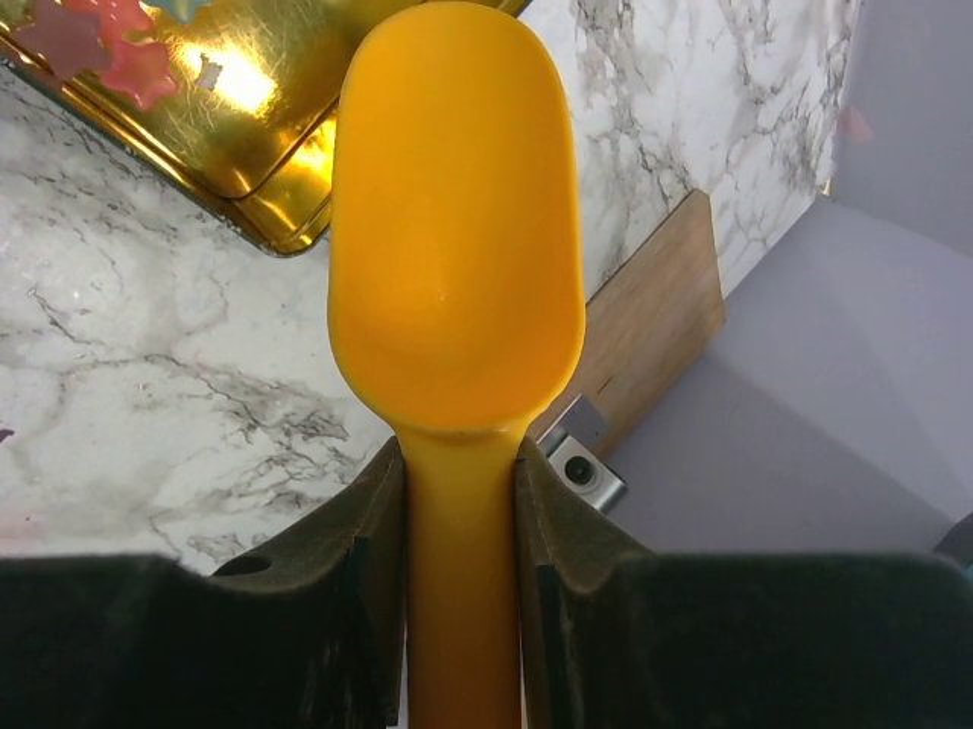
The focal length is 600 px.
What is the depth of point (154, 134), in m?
0.20
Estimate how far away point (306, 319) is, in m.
0.29
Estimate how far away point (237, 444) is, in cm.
30.8
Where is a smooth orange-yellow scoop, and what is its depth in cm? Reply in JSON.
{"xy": [455, 228], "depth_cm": 13.0}
